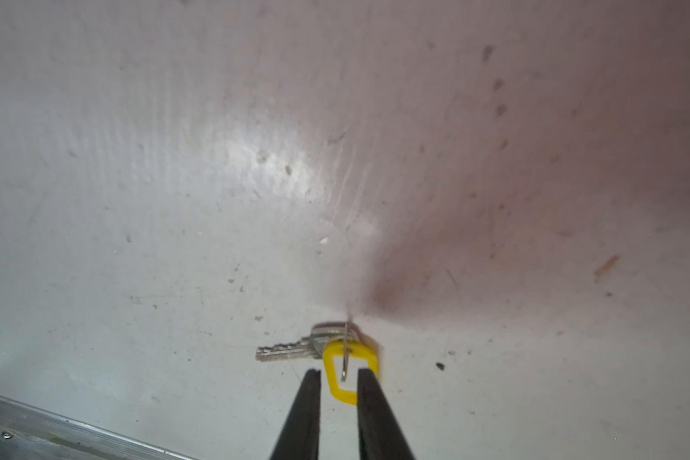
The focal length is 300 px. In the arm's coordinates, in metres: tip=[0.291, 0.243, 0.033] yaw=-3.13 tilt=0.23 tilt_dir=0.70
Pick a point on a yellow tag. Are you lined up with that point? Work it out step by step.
Yellow tag: at (328, 359)
Going straight down, the gripper lands at: (341, 325)
Gap right in the picture: about -0.005 m
Gap up in the picture: about -0.021 m
Picture right, in the arm's axes = (cos(yaw), sin(yaw)) = (cos(-3.13), sin(-3.13)) = (-1.000, -0.012)
Picture up, in the arm's axes = (-sin(yaw), cos(yaw)) = (0.012, -1.000)
Move = gap right * picture right + gap up * picture up = -0.005 * (-1.000, -0.012) + (-0.021) * (0.012, -1.000) = (0.005, 0.021) m
New position = tip + move = (0.291, 0.243) + (0.005, 0.021) = (0.296, 0.264) m
Length of the move = sqrt(0.005^2 + 0.021^2) = 0.022 m
Lined up (within 0.02 m)? 0.022 >= 0.02, so no
